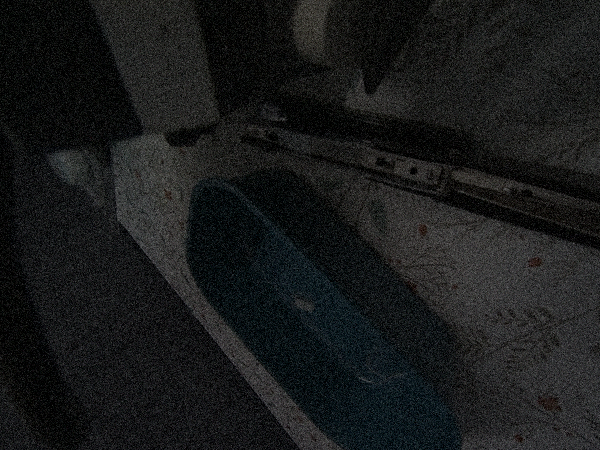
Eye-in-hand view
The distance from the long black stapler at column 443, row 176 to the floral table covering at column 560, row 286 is 9.2 centimetres.
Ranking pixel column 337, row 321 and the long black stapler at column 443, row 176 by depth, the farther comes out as pixel column 337, row 321.
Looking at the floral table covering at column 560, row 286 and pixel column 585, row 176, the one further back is the floral table covering at column 560, row 286.
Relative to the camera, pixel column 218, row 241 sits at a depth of 27.5 centimetres.
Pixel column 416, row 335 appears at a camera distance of 15.9 centimetres.
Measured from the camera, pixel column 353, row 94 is 15.8 centimetres away.
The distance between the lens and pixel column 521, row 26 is 10.2 centimetres.
